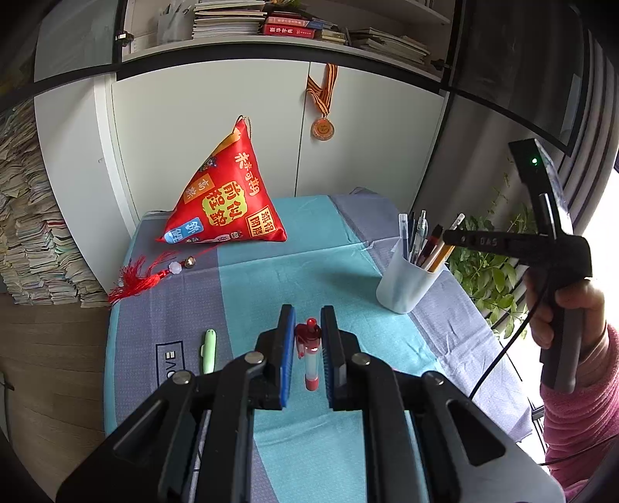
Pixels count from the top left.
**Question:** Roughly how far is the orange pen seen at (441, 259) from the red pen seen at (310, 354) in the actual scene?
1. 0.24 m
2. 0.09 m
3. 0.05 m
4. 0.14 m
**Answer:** 1

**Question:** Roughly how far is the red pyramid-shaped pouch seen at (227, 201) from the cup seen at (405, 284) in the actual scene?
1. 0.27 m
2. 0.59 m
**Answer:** 1

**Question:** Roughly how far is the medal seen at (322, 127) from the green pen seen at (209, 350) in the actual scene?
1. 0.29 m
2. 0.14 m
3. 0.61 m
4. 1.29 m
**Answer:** 3

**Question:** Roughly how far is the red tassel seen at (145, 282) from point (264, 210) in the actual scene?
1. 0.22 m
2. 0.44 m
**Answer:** 1

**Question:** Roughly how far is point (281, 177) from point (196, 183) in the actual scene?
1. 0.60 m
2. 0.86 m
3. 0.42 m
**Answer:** 3

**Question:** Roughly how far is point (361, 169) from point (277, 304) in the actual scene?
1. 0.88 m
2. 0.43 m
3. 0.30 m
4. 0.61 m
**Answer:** 4

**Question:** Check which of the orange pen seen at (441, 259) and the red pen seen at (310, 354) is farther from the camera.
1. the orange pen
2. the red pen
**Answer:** 1

